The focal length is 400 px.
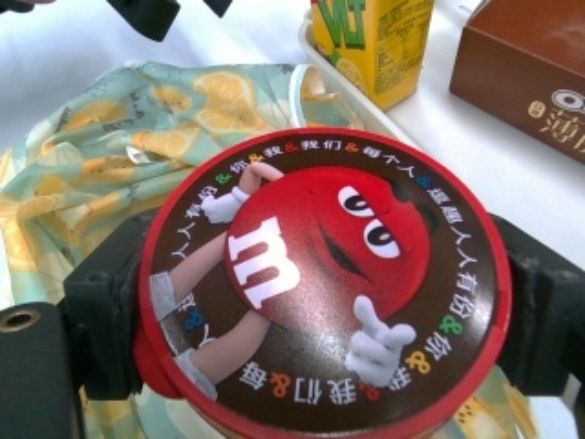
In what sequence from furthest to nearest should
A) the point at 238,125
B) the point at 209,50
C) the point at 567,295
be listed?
1. the point at 209,50
2. the point at 238,125
3. the point at 567,295

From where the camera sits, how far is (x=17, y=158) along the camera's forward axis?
216mm

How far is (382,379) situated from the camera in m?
0.062

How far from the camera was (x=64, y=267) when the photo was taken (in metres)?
0.193

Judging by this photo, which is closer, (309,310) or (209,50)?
(309,310)

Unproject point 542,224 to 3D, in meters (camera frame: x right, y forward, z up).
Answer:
(0.136, 0.217, -0.003)

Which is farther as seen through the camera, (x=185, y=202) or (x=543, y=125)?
(x=543, y=125)

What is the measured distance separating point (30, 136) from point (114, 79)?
58 millimetres

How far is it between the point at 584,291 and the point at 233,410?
0.061m

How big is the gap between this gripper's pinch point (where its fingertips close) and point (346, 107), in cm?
13.9

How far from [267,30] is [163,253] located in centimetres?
30.1

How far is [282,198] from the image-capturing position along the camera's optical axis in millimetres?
81

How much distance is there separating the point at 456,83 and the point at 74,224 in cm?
24.1

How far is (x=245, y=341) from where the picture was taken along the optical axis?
0.066 meters

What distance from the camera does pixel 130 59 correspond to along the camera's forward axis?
13.30 inches

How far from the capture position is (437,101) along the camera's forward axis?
26.4 cm

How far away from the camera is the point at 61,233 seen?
0.667ft

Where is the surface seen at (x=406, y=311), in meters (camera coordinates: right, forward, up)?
(0.019, 0.068, -0.016)

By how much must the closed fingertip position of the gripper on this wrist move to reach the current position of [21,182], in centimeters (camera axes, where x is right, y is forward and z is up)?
(-13.4, 6.9, 2.4)

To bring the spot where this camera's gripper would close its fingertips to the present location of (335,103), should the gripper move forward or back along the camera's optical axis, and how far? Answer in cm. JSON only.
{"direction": "forward", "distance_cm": 11.0}

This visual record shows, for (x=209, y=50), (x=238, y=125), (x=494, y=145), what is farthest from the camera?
(x=209, y=50)

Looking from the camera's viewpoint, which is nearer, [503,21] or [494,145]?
[503,21]

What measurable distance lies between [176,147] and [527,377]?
0.640ft

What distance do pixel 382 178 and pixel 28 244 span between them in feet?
0.503

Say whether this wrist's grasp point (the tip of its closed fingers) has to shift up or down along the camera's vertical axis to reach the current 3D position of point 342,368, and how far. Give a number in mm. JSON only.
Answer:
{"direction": "down", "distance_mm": 17}

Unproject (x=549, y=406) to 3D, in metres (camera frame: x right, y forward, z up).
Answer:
(0.116, 0.179, -0.085)

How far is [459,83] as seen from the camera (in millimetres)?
252
